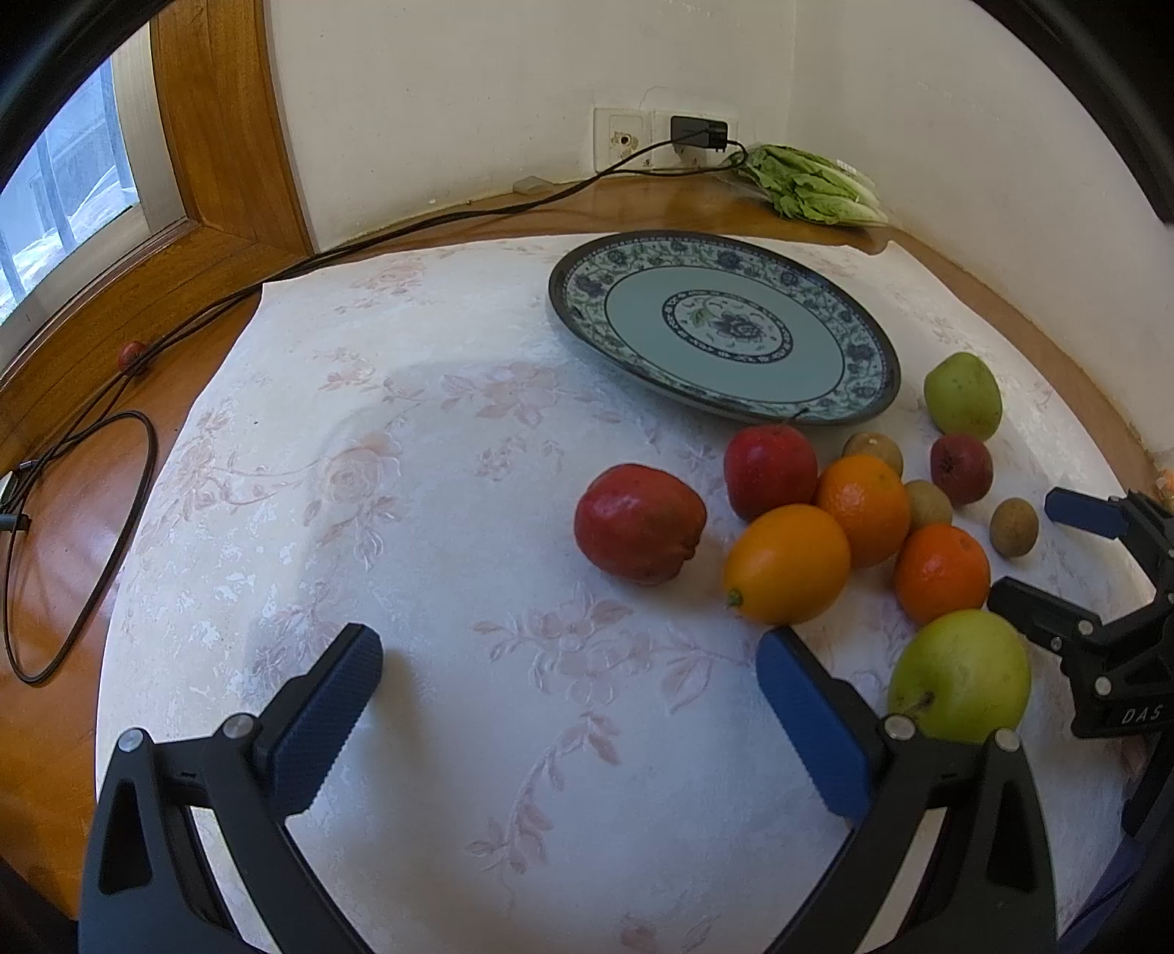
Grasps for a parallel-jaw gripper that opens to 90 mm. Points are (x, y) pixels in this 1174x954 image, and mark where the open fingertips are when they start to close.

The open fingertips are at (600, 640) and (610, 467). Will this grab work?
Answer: Yes

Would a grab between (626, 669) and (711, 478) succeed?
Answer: No

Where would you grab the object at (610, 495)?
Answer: [[588, 668], [679, 458]]

